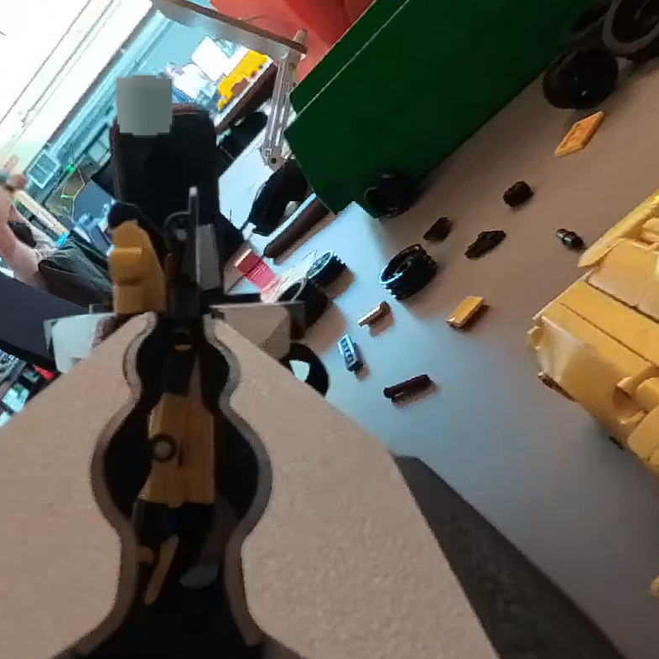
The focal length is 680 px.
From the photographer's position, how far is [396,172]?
0.528m

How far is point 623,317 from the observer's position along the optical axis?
0.186m

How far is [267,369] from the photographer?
0.377 ft

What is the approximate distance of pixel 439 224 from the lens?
0.443 meters

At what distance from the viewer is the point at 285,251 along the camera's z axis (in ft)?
2.366

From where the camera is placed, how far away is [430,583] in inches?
3.06

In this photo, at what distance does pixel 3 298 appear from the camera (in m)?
1.204

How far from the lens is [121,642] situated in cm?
6.6

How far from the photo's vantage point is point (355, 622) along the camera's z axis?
71 mm
